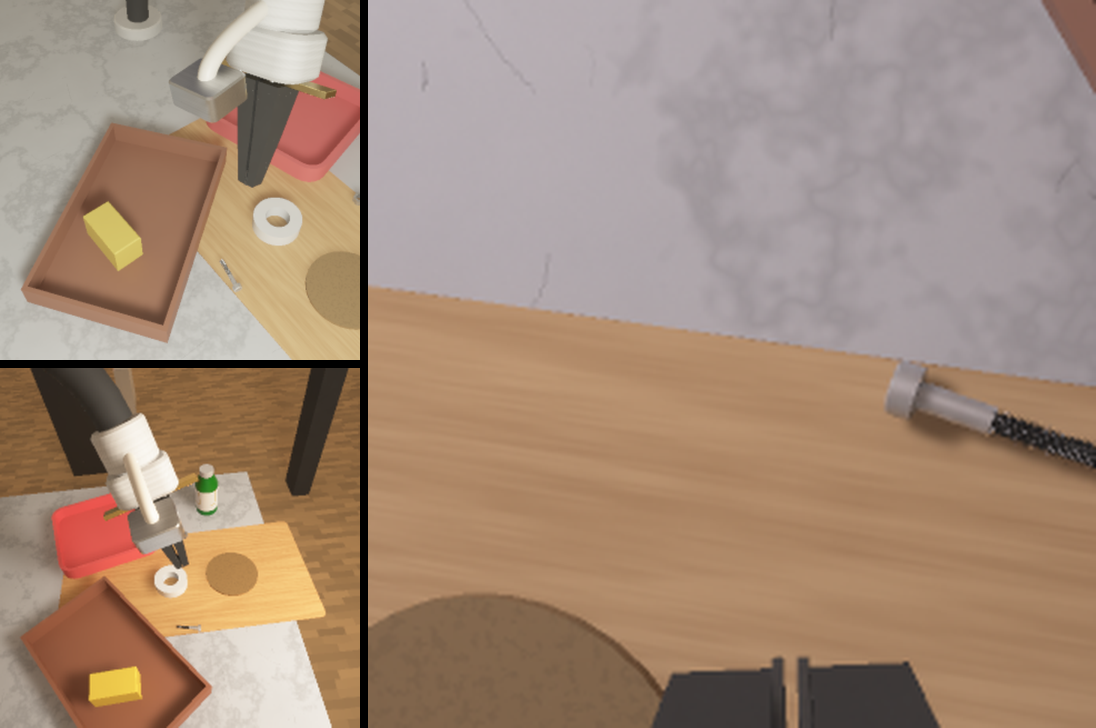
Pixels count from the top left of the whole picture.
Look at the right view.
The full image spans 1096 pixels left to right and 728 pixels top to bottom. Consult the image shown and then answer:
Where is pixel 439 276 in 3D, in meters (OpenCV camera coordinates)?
(-0.065, -0.019, 0.322)

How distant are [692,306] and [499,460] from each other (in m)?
0.06

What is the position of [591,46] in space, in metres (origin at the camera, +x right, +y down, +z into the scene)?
(-0.030, -0.068, 0.310)

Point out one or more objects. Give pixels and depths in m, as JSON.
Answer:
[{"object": "bolt", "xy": [980, 416], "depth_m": 0.282}]

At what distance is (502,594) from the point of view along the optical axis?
1.049ft

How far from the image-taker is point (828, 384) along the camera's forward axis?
0.979 feet

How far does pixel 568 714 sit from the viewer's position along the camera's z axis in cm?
31.3

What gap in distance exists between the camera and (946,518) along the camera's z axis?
29.4cm

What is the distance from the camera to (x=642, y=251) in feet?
1.01

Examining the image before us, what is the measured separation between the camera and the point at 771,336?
0.995ft

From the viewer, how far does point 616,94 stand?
30.9cm

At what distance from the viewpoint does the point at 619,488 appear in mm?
311
